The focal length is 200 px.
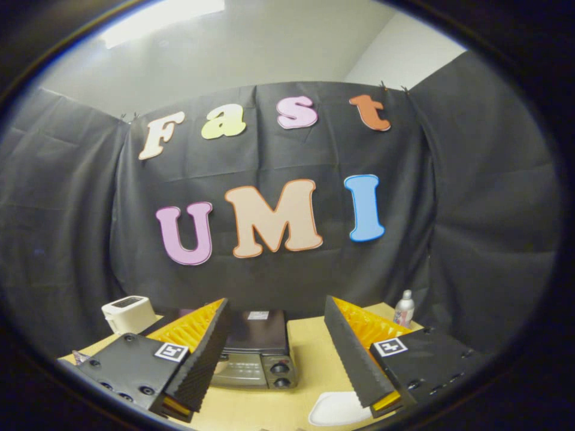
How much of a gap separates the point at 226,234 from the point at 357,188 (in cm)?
57.4

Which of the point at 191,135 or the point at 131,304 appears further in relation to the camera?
the point at 191,135

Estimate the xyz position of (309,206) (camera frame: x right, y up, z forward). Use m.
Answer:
(0.087, 0.041, 0.755)

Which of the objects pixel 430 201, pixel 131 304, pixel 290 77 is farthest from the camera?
pixel 290 77

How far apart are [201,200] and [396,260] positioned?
88.2 centimetres

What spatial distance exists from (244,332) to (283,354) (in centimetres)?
12.5

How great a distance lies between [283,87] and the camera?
34.34 inches

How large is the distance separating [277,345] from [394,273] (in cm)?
66.1

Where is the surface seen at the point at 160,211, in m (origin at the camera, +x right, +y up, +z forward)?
(-0.583, 0.030, 0.772)

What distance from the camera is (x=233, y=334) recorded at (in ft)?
1.113

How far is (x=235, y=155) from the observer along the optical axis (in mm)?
796

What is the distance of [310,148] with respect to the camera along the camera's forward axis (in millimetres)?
794

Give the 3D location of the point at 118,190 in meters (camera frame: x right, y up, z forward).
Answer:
(-0.930, 0.177, 0.781)

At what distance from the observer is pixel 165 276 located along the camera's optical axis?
74.6cm

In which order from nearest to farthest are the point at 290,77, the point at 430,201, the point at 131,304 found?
the point at 131,304 < the point at 430,201 < the point at 290,77

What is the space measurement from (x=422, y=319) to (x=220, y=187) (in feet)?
4.170

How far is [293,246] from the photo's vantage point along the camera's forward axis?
740mm

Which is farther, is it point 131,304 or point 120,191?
point 120,191

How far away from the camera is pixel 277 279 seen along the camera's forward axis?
73.5 centimetres

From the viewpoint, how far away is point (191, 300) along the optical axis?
0.736 meters

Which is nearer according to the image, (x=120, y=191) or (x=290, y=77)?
(x=120, y=191)

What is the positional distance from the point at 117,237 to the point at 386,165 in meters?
1.407

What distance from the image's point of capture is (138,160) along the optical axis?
2.676ft
